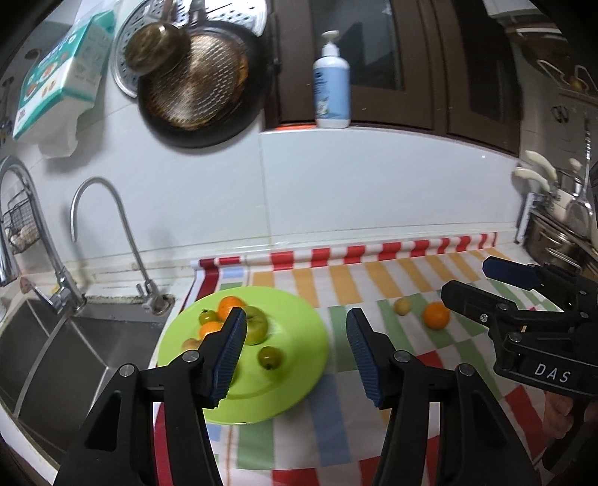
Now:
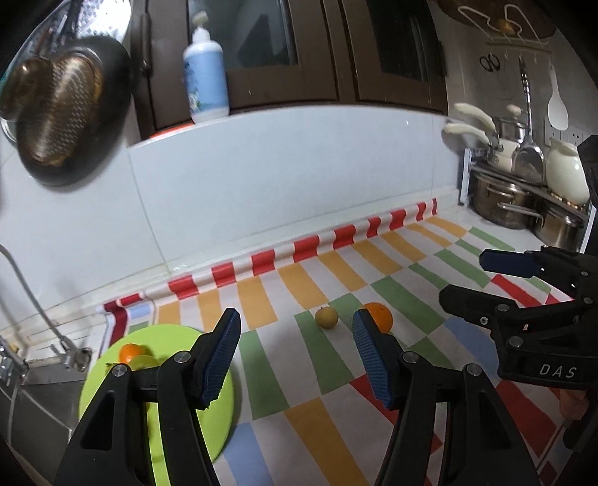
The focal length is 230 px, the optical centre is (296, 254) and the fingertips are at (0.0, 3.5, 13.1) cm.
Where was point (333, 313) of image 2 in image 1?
[408, 304]
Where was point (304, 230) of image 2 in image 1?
[391, 236]
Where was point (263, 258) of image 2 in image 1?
[356, 250]
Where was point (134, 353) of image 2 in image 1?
[238, 304]
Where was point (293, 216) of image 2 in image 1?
[385, 222]
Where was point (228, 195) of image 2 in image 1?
[339, 193]
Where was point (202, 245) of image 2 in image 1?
[306, 228]
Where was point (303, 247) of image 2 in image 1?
[388, 249]
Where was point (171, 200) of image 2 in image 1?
[290, 185]
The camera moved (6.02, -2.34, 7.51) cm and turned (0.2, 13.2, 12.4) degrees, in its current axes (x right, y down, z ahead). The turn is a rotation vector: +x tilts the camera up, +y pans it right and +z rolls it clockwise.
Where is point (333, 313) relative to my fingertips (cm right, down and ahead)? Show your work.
In image 1: (408, 304)
Lens distortion: noticeable, but triangulation still works here
Without the rotation = (408, 304) rotated by (-0.2, -13.2, -12.4) degrees = (356, 283)
Shift in y = 283 - 313 = -30 px
Pixels from centre = 283 - 254 = 29 px
Depth = (focal length * move down - pixels from centre * move ahead) / shift = (230 * (-2.34) - 29 * 7.51) / (-30) = (-538.2 - 217.79) / (-30) = -755.99 / (-30) = 25.2 cm
Right of the camera ≈ 4.1 cm
Down from the camera ≈ 6.7 cm
From the fingertips = (right, down, depth) - fingertips = (4.1, 6.7, 25.2) - (0.0, 3.5, 13.1) = (4.1, 3.2, 12.1) cm
Between the fingers? no
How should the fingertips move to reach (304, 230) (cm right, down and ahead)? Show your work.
In image 1: (391, 236)
Lens distortion: too large to triangulate
Depth ≈ 38.9 cm
Right of the camera = (x - centre x) * depth / focal length = (304 - 296) * 38.9 / 230 = 1.4 cm
Down from the camera = (y - centre y) * depth / focal length = (230 - 254) * 38.9 / 230 = -4.1 cm
From the fingertips = (right, down, depth) - fingertips = (1.4, -4.1, 38.9) - (0.0, 3.5, 13.1) = (1.4, -7.6, 25.8) cm
Between the fingers? no
